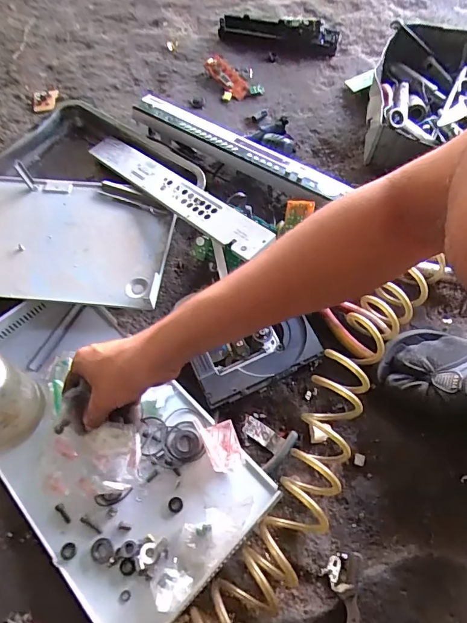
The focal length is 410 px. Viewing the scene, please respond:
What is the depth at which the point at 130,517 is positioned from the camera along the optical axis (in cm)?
48.3

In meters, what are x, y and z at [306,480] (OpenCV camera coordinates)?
(0.095, 0.221, 0.532)

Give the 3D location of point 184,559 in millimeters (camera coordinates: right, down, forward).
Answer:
(-54, 277, 456)

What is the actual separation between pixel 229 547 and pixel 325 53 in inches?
37.23

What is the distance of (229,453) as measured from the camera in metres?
0.51

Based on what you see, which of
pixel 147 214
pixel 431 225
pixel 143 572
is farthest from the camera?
pixel 147 214

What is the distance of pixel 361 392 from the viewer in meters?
0.55

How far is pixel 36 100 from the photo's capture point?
814mm

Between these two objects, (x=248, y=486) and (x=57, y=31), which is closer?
(x=248, y=486)

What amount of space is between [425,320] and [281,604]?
1.396 ft

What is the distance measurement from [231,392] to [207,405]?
0.04 meters

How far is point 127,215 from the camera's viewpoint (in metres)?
0.65

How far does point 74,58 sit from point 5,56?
0.15m

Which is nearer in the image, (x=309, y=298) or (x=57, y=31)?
(x=309, y=298)

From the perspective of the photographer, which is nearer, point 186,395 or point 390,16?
point 186,395

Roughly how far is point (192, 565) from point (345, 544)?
0.19 m

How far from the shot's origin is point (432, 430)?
53.8 centimetres

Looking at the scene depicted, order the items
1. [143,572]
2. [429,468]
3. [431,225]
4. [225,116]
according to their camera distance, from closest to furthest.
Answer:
[431,225]
[143,572]
[429,468]
[225,116]

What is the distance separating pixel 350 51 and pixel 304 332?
0.70 m

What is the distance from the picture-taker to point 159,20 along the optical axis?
0.92m

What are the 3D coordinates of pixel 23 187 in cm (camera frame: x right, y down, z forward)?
(-34.3, -20.3, 66.7)

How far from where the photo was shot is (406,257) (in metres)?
0.38

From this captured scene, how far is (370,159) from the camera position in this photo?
710 millimetres
